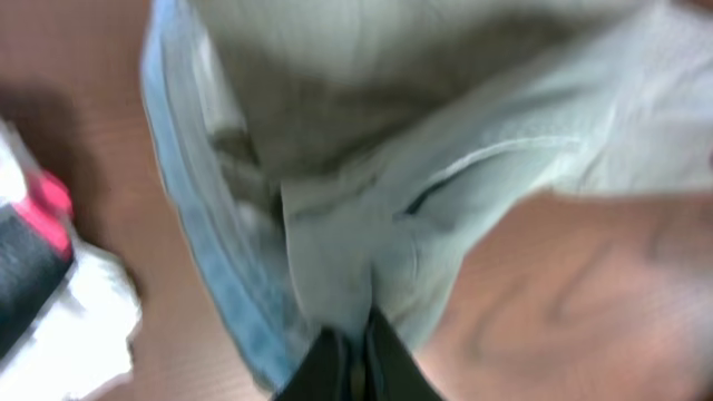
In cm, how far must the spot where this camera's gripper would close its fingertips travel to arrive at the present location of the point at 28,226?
21.5

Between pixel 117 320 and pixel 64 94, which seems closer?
pixel 117 320

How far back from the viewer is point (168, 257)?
0.29 metres

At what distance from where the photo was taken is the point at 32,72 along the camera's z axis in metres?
0.28

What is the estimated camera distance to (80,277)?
0.820 feet

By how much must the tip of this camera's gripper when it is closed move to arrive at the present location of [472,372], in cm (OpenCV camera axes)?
(10.6, 12.7, 24.1)

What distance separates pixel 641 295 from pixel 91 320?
509 mm

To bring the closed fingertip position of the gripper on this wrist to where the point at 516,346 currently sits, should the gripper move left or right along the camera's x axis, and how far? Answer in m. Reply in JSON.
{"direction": "right", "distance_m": 0.153}

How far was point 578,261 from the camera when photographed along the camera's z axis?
0.38 metres

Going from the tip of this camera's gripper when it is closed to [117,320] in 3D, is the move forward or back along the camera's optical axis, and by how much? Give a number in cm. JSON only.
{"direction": "forward", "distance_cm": 15.6}

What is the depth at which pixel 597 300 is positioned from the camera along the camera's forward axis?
14.78 inches

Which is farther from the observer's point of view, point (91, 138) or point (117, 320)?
point (91, 138)

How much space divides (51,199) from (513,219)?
0.37 meters

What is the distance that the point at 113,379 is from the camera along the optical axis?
271 millimetres

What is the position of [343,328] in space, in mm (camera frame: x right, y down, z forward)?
(-4, 29, 81)

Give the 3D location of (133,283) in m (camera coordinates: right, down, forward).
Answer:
(-0.178, 0.065, 0.281)

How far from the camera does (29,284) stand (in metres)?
0.21

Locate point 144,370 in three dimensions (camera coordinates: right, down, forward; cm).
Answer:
(-16.7, 13.1, 27.7)

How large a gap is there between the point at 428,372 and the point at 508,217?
16.8 cm

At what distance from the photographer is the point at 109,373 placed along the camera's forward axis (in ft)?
0.87

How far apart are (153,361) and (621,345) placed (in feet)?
1.46

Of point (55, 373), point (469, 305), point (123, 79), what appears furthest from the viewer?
point (469, 305)

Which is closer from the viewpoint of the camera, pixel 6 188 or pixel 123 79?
pixel 6 188

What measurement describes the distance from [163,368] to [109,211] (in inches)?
5.13

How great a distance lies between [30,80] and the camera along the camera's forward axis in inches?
11.06

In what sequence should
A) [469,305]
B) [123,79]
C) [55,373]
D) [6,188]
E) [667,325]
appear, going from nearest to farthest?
[6,188]
[55,373]
[123,79]
[469,305]
[667,325]

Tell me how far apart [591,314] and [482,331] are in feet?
0.41
